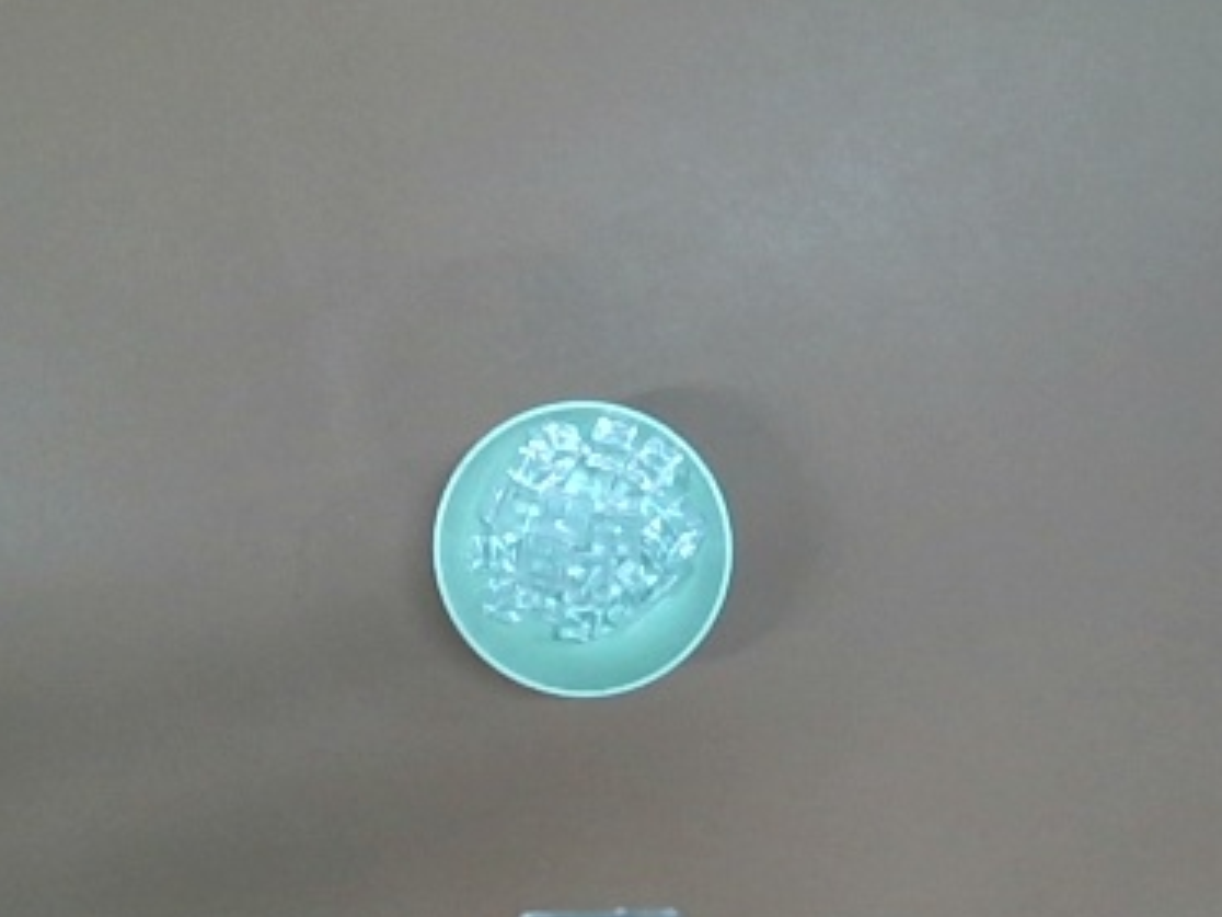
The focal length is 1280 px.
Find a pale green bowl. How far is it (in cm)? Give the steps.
Position in the image: (632, 658)
Endpoints: (435, 548), (730, 548)
Size in the image = 730 - 435 = 295 px
Real size ≈ 13.5 cm
Depth = focal length * real size / size in the image = 1280 * 13.5 / 295 = 58.6 cm
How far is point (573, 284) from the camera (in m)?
0.600
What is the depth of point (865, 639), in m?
0.631
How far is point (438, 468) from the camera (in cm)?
61.6
